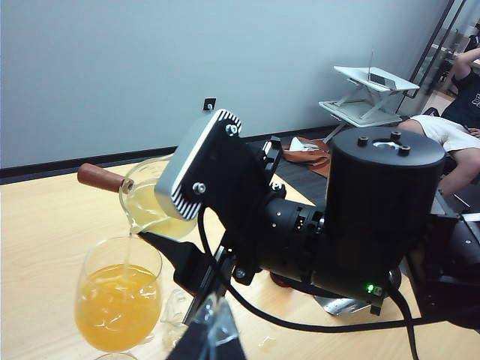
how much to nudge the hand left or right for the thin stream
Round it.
Maybe 0.10m to the left.
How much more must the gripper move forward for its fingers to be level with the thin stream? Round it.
0.18m more.
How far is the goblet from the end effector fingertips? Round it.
Around 0.22m to the goblet.
